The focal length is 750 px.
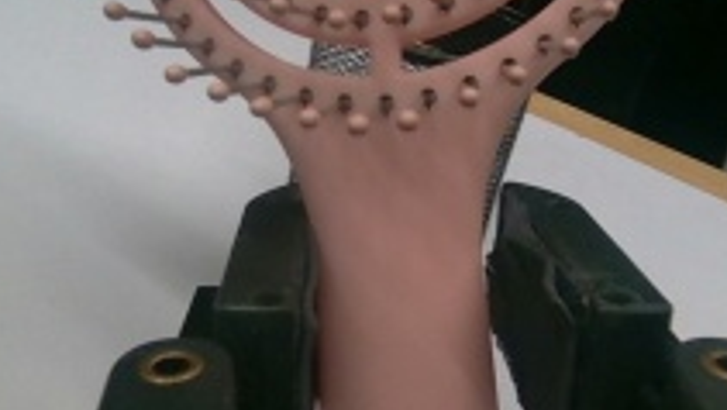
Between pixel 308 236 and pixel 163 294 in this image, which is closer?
pixel 308 236

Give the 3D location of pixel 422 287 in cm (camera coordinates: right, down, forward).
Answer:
(0.7, 0.9, 8.6)

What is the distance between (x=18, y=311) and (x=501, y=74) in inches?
7.90

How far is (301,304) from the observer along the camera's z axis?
7.5 centimetres

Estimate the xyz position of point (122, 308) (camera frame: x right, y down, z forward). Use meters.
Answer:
(-0.080, 0.034, 0.247)

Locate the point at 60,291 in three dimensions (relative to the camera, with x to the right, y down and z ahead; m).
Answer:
(-0.101, 0.029, 0.248)

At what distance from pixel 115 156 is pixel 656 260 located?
0.248 meters

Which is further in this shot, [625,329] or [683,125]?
[683,125]

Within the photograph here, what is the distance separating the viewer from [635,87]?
1.691 metres

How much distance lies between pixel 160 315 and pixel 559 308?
19.5cm

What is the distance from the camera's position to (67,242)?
0.271m

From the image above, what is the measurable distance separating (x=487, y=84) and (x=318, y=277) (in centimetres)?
3.0

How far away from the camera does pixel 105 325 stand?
0.238 meters

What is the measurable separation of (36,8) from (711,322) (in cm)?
41.2

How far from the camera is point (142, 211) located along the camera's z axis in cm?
29.6

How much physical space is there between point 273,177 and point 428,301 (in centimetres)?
26.2

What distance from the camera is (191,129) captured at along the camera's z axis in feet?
1.198

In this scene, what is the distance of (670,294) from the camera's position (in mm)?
322

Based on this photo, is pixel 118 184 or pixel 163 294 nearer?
pixel 163 294

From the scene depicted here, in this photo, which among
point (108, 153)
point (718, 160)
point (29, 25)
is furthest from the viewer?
point (718, 160)

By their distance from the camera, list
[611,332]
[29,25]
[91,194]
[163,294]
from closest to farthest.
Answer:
[611,332] < [163,294] < [91,194] < [29,25]

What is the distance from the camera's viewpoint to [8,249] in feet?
0.853

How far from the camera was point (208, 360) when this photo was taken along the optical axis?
0.226 ft
